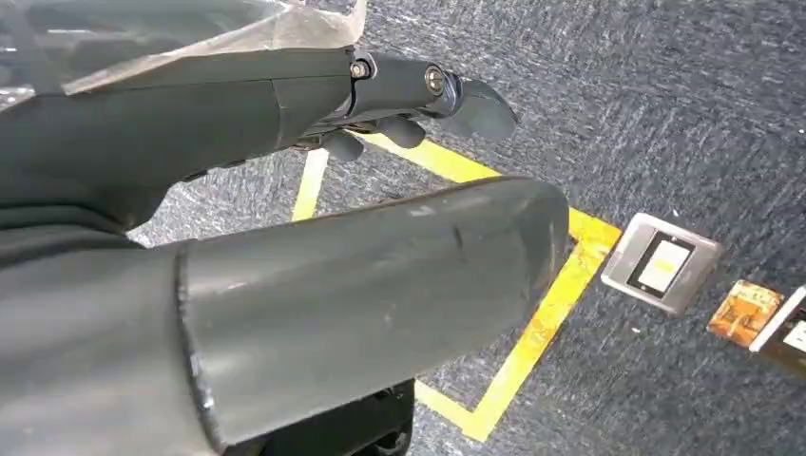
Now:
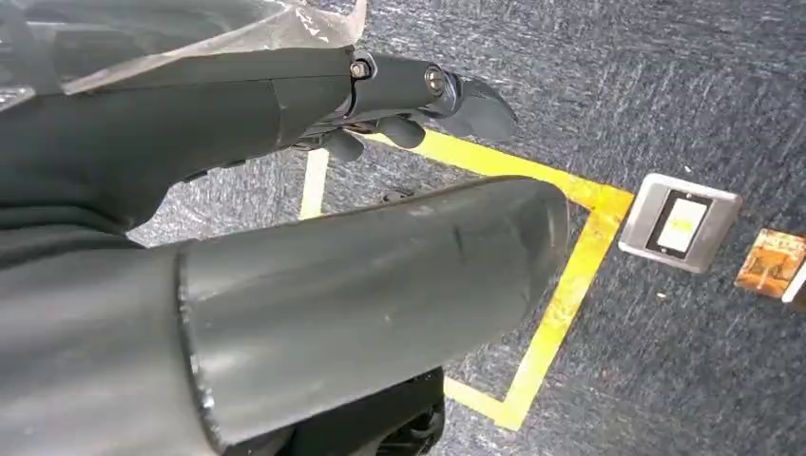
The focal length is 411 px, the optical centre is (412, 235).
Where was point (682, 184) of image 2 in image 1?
[669, 227]
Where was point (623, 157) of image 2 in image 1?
[615, 193]
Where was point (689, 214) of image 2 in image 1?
[672, 256]
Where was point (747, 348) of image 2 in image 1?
[711, 390]
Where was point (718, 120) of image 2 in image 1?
[710, 170]
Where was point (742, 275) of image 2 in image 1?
[715, 321]
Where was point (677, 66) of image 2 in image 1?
[677, 112]
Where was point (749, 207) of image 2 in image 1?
[729, 257]
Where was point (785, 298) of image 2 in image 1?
[752, 348]
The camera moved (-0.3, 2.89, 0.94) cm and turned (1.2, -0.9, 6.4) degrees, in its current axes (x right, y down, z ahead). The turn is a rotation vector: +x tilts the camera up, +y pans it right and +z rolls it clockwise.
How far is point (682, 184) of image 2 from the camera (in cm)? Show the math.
In image 1: (669, 227)
Lens distortion: small
Without the rotation = (669, 227) rotated by (-1.2, 0.9, -6.4) degrees = (676, 206)
Parallax in y = 206 − 184 = 22 px
Pixels from centre = 206 − 235 = -29 px
Depth = (focal length × move down − pixels from centre × move ahead) / parallax = (411 × 2.89 − (-29) × 0.94) / 22 = (1187.79 − (-27.26)) / 22 = 1215.05 / 22 = 55.2 cm
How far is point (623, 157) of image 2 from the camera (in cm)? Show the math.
In image 1: (615, 193)
Lens distortion: small
Without the rotation = (615, 193) rotated by (-1.2, 0.9, -6.4) degrees = (617, 179)
Parallax in y = 179 − 157 = 22 px
Pixels from centre = 179 − 235 = -56 px
Depth = (focal length × move down − pixels from centre × move ahead) / parallax = (411 × 2.89 − (-56) × 0.94) / 22 = (1187.79 − (-52.64)) / 22 = 1240.43 / 22 = 56.4 cm
